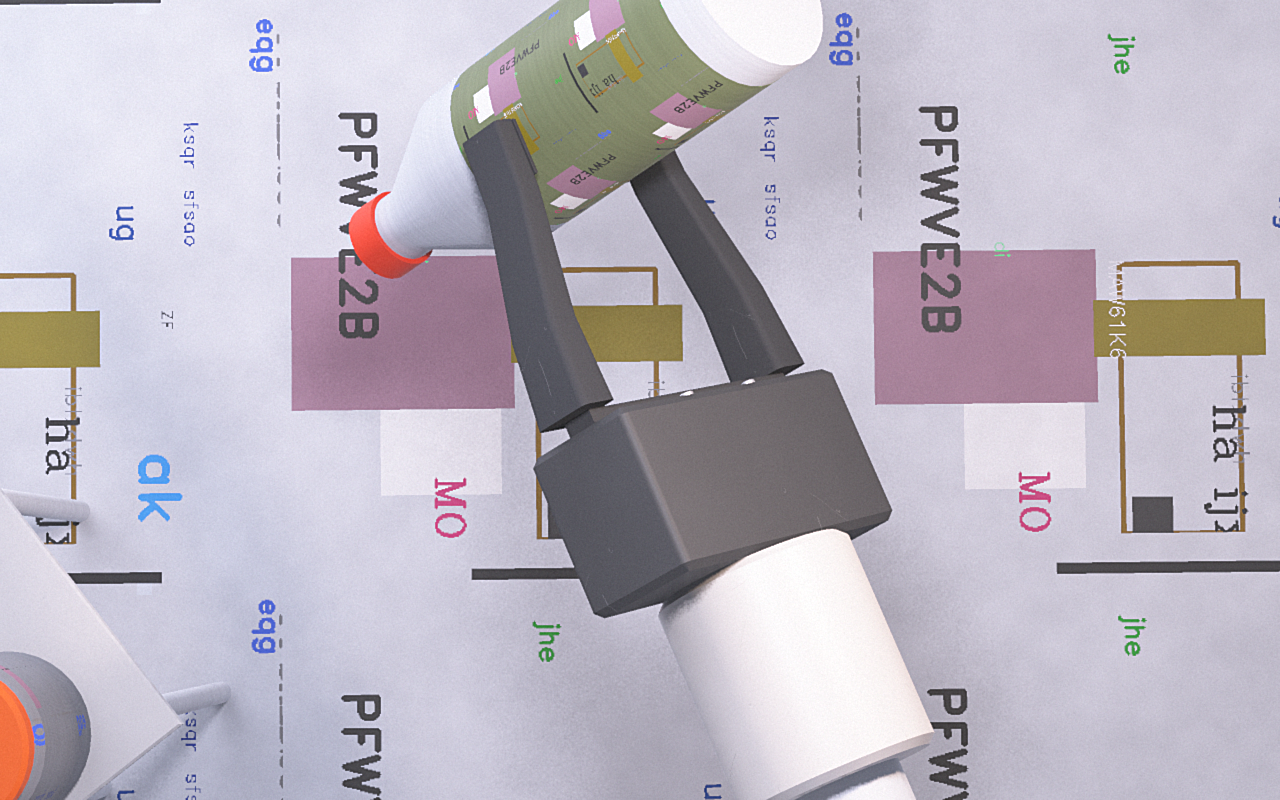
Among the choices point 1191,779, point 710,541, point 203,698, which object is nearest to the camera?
point 710,541

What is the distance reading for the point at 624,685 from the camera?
61.71 inches

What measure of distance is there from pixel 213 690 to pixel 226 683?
0.058 meters

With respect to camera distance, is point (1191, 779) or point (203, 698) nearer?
point (203, 698)

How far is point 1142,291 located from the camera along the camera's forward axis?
1577 millimetres

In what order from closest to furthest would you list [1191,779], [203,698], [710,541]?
[710,541]
[203,698]
[1191,779]

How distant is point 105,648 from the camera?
1.330 m

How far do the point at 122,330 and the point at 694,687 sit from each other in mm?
515

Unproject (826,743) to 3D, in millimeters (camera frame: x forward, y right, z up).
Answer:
(1122, 62, -114)

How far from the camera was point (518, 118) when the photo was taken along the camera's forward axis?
117.0cm

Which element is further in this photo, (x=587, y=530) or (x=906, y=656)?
(x=906, y=656)

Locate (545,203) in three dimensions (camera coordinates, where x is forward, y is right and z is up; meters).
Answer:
(1.189, -0.033, 0.069)

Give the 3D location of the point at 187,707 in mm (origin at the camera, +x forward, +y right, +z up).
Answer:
(1421, -190, -129)

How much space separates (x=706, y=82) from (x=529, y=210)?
0.250 ft

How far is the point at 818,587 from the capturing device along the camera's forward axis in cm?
113.6

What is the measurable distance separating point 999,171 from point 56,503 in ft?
1.512

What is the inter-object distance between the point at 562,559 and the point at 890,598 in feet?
0.503

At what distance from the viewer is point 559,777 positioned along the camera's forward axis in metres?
1.565

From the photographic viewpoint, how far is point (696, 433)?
1142mm

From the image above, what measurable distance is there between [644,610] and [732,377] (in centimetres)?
36.4

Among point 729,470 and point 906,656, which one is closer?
point 729,470

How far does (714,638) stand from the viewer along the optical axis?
1.137 metres

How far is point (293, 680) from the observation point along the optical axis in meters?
1.568
